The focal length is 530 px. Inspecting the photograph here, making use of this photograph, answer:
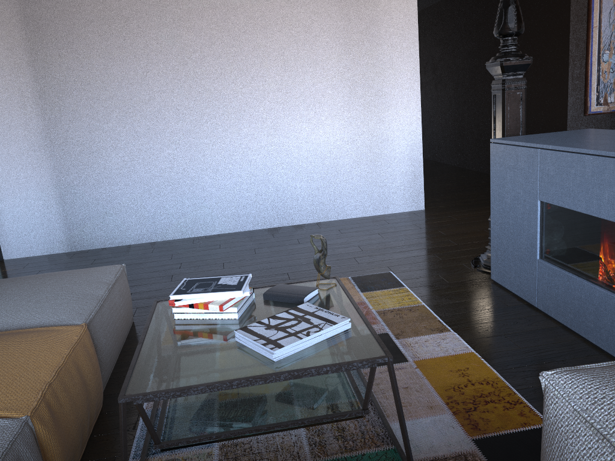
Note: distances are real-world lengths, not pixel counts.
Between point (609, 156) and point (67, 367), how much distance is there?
2.14m

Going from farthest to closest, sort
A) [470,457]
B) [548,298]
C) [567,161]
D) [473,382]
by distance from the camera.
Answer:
[548,298] > [567,161] > [473,382] > [470,457]

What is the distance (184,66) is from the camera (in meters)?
4.64

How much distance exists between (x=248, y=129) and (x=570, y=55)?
318cm

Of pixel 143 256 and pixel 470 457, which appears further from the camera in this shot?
pixel 143 256

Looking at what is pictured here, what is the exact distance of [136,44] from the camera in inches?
179

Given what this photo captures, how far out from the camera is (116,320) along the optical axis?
2.54 meters

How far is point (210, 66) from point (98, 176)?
1392 millimetres

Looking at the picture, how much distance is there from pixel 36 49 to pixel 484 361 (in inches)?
168

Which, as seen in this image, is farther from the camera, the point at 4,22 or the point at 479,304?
the point at 4,22

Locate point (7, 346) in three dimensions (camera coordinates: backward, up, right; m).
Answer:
(-1.84, -0.39, -1.04)

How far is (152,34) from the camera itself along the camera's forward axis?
4549mm

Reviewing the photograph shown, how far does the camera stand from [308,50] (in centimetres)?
477

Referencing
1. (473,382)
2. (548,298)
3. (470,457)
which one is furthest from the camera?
(548,298)

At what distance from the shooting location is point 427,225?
464cm

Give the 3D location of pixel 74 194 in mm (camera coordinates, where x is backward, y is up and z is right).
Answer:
(-4746, 349, -2074)

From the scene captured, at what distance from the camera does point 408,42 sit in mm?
4885

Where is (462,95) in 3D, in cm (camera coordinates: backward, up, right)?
(-756, 196, 219)

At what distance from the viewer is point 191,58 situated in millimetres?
4639

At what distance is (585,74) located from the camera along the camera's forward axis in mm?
5208

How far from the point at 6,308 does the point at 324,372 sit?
153cm

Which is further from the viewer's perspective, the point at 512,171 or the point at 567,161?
the point at 512,171

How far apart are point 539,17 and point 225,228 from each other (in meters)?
3.91
